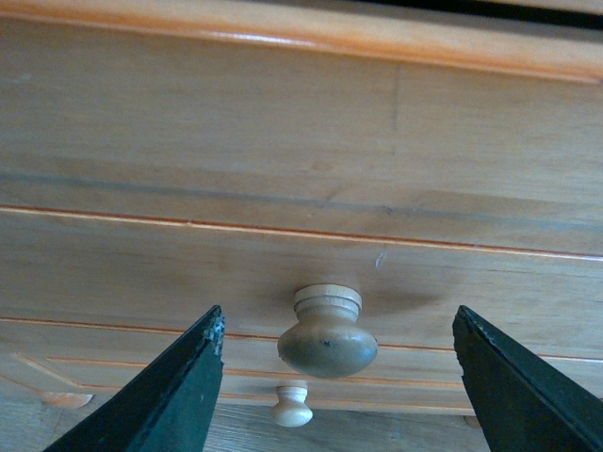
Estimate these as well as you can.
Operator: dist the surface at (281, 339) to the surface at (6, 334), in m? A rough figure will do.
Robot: roughly 0.12 m
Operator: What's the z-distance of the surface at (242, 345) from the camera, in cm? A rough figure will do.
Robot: Looks like 15 cm.
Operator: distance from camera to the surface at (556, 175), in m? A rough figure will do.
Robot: Somewhere near 0.06 m.
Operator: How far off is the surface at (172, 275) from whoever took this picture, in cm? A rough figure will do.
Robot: The camera is 10 cm from the surface at (172, 275).
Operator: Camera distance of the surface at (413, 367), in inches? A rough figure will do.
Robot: Roughly 7 in from the viewpoint.
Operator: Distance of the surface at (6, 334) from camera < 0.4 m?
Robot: Yes
